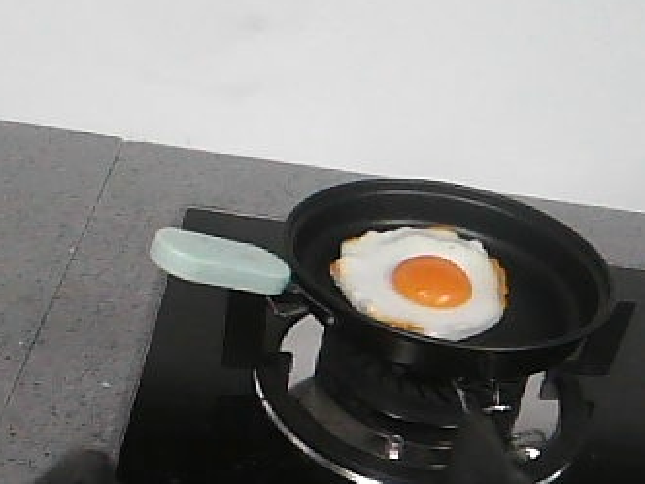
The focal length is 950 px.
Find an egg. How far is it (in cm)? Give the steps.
Pixel: (422, 278)
Edge pixels: (337, 283), (506, 283)
Span in pixels = 506 - 337 = 169 px
Actual span ≈ 8.8 cm
Distance from the camera = focal length * actual span / span in pixels = 950 * 8.8 / 169 = 49.5 cm
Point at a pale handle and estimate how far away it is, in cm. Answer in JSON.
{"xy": [193, 257], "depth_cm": 38.4}
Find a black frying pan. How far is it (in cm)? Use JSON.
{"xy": [560, 302], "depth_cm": 48.7}
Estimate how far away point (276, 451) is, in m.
0.466
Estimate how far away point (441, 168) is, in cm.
74.2
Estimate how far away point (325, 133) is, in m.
0.729
